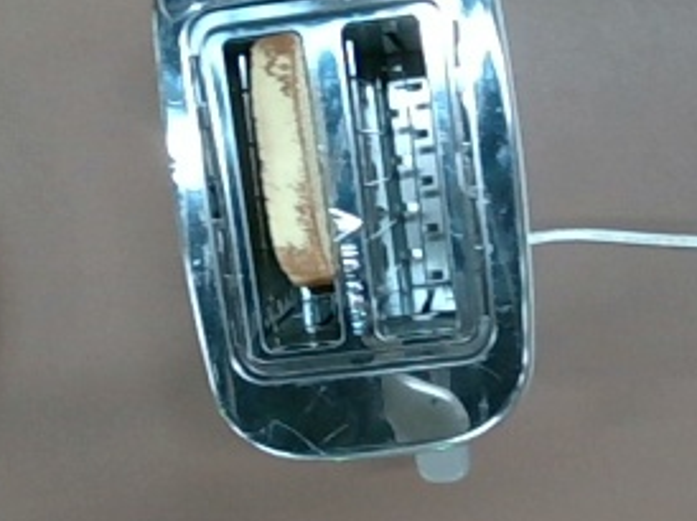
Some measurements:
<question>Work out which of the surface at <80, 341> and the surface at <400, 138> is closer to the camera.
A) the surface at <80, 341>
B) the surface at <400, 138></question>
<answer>B</answer>
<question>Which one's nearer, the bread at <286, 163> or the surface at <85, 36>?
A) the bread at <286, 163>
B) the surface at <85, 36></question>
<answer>A</answer>
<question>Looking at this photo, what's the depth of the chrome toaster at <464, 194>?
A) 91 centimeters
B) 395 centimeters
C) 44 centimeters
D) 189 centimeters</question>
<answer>C</answer>
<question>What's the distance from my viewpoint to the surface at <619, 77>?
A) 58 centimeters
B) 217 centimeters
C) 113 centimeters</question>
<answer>A</answer>
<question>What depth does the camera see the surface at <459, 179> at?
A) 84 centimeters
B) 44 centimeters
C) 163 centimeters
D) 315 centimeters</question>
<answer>B</answer>
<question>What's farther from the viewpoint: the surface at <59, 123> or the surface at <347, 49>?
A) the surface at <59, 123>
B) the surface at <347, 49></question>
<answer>A</answer>
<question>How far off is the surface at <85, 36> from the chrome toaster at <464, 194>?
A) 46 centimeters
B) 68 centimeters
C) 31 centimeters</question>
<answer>C</answer>
